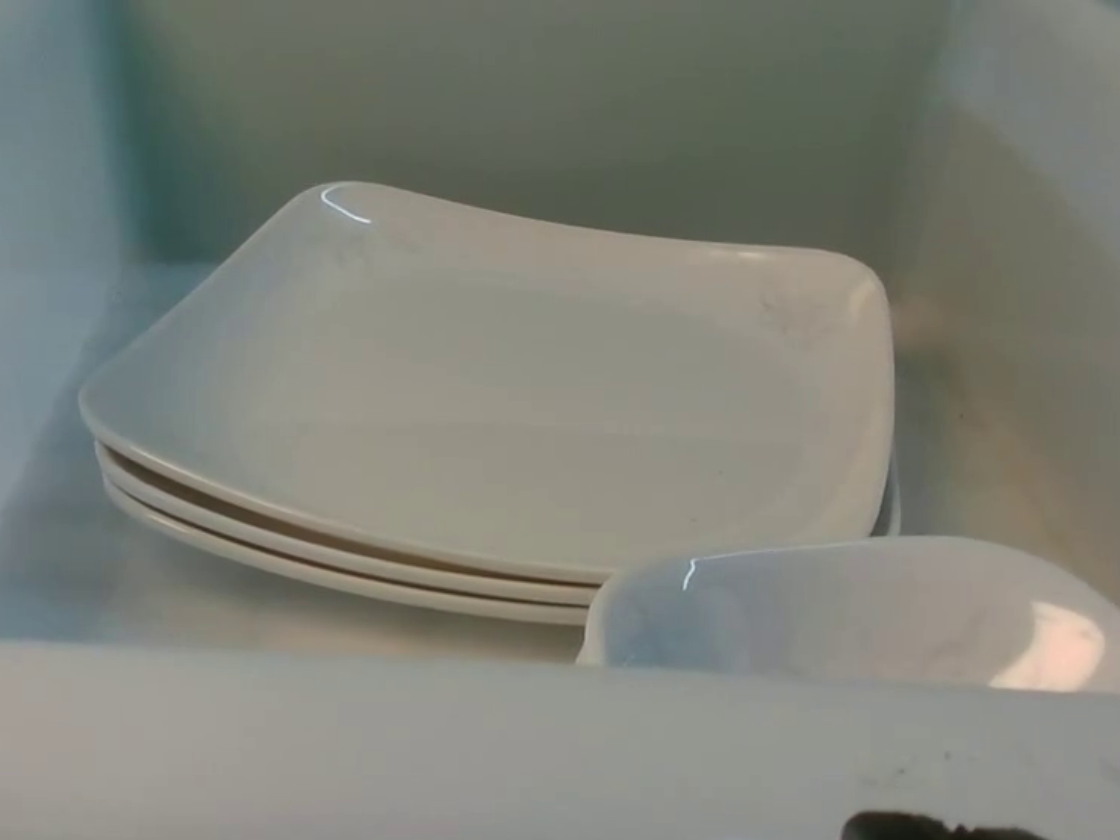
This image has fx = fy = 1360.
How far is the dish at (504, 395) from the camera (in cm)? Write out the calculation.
Physical span ≈ 22.4 cm
Edge pixels: (141, 336), (889, 447)
Apparent span = √((889 − 141)² + (447 − 336)²) = 756 px
Distance = focal length × physical span ÷ apparent span = 1360 × 22.4 ÷ 756 = 40.3 cm
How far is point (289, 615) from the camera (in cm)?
35.7
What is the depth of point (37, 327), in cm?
42.9
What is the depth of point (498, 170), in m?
0.523
